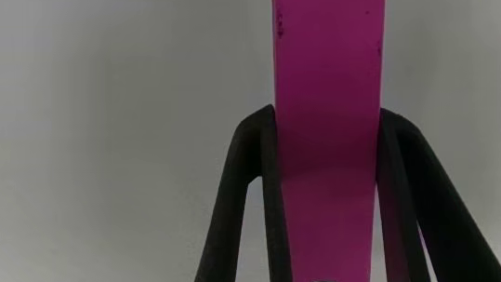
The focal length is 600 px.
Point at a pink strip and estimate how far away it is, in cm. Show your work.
Location: (332, 57)
Edge pixels: (274, 77), (380, 77)
Apparent size = 380 - 274 = 106 px
Physical size ≈ 1.9 cm
Distance = focal length · physical size / apparent size = 600 · 1.9 / 106 = 10.8 cm
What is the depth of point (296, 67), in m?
0.108
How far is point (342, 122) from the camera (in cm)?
11.2
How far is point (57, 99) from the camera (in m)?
0.154
